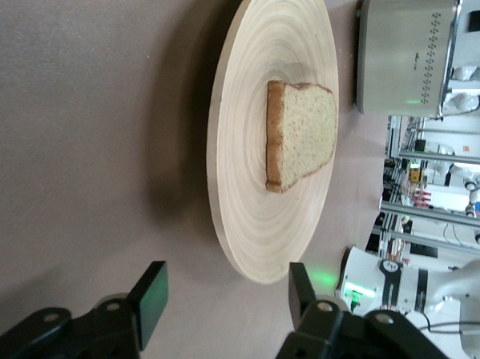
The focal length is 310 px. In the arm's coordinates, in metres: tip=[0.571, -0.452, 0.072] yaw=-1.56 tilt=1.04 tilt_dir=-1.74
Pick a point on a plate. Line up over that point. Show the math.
Plate: pixel (280, 35)
Going straight down, the gripper lands at: (127, 251)
Gap right in the image ≈ 0.183 m
Gap up in the image ≈ 0.155 m
Image right, in the arm's axes = (cos(yaw), sin(yaw)) = (cos(-1.56), sin(-1.56)) = (0.011, -1.000)
Image up, in the arm's axes = (-sin(yaw), cos(yaw)) = (1.000, 0.011)
Move = gap right × image right + gap up × image up = 0.183 × (0.011, -1.000) + 0.155 × (1.000, 0.011) = (0.157, -0.181) m
Target = tip + move = (0.571, -0.452) + (0.157, -0.181) = (0.728, -0.633) m
Distance to move = √(0.157² + (-0.181)²) = 0.240 m
Already lined up (within 0.02 m)? 0.240 ≥ 0.02, so no
